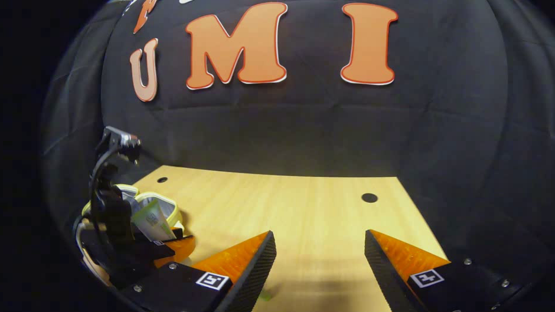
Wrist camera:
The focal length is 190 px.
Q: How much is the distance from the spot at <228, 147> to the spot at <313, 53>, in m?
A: It's about 0.469 m.
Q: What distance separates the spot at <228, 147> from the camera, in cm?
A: Estimated at 70.0 cm.
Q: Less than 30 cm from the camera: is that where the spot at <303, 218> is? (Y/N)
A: N.
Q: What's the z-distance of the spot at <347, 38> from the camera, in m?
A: Maybe 0.407 m.
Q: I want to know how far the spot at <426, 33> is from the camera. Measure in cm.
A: The camera is 31.7 cm from the spot at <426, 33>.
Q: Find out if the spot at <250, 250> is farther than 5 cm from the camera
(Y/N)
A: Y.
